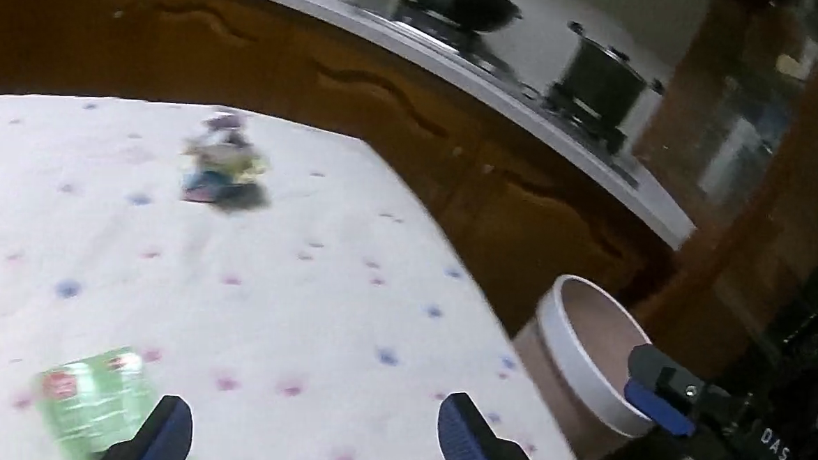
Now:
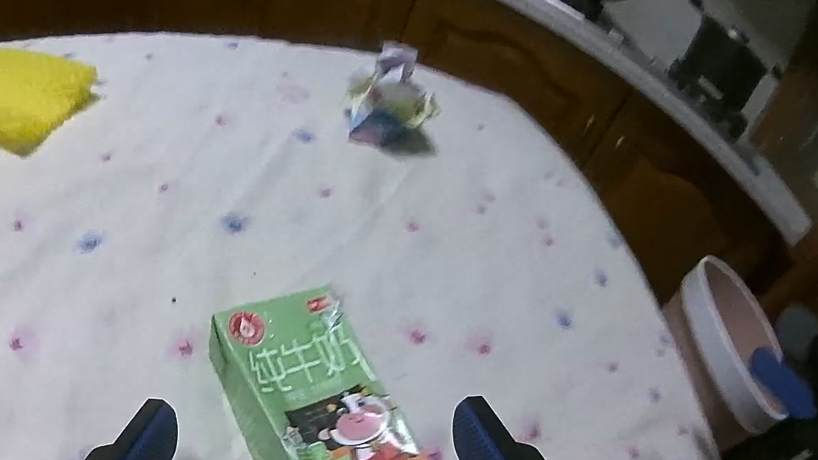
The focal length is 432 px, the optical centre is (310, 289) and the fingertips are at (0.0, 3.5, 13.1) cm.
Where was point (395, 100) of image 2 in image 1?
[222, 160]
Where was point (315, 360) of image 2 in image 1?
[117, 410]
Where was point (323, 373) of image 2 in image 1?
[122, 421]
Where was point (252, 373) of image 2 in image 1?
[59, 424]
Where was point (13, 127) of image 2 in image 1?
out of view
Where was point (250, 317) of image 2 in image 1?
[62, 376]
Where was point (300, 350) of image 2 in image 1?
[105, 402]
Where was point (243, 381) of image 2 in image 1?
[57, 430]
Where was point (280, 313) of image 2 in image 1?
[89, 371]
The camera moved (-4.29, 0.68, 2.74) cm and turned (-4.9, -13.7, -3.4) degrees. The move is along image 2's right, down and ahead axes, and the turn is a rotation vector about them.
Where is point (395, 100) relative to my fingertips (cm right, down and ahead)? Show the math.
In image 1: (222, 160)
Lens distortion: too large to triangulate
Depth ≈ 26.6 cm
Right of the camera ≈ 5.7 cm
Down from the camera ≈ -12.7 cm
Offset = (right, down, depth) − fingertips = (5.7, -12.7, 26.6) − (0.0, 3.5, 13.1) = (5.7, -16.2, 13.5) cm
Between the fingers? no
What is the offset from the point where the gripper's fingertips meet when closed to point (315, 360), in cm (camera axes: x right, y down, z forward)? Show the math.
In image 1: (117, 410)
Lens distortion: too large to triangulate
Depth ≈ 14.7 cm
Right of the camera = (x − centre x) × depth / focal length = (315 − 310) × 14.7 / 432 = 0.2 cm
Down from the camera = (y − centre y) × depth / focal length = (360 − 289) × 14.7 / 432 = 2.4 cm
Offset = (right, down, depth) − fingertips = (0.2, 2.4, 14.7) − (0.0, 3.5, 13.1) = (0.2, -1.1, 1.6) cm
Between the fingers? no
